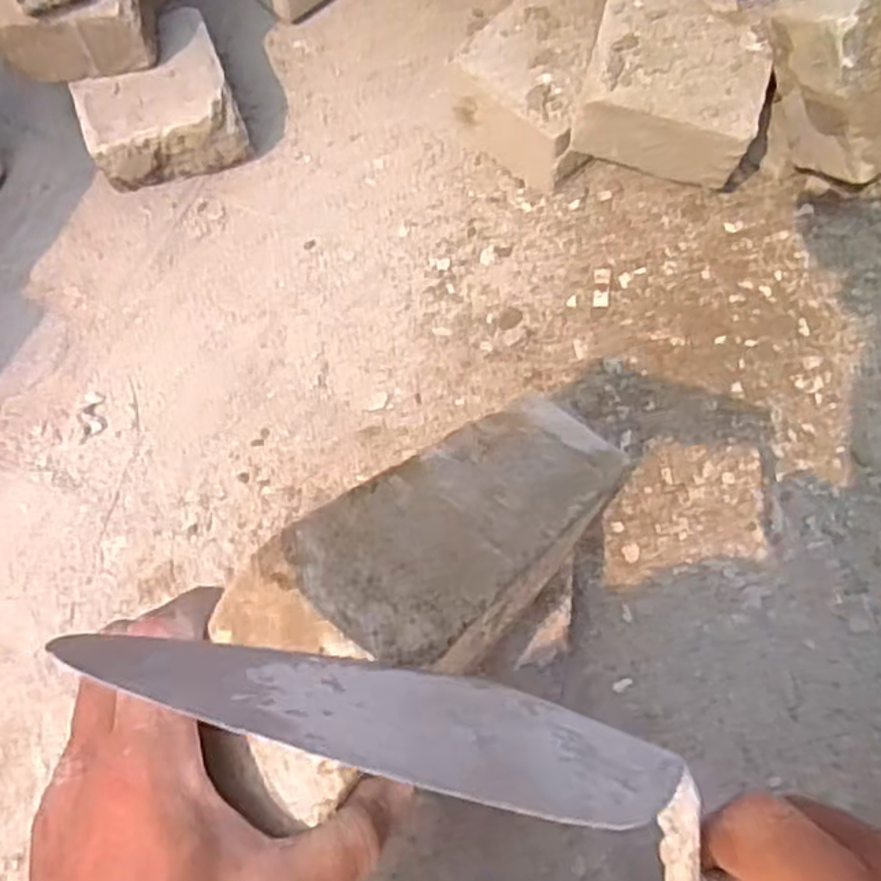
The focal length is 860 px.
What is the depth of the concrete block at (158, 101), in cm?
62.5
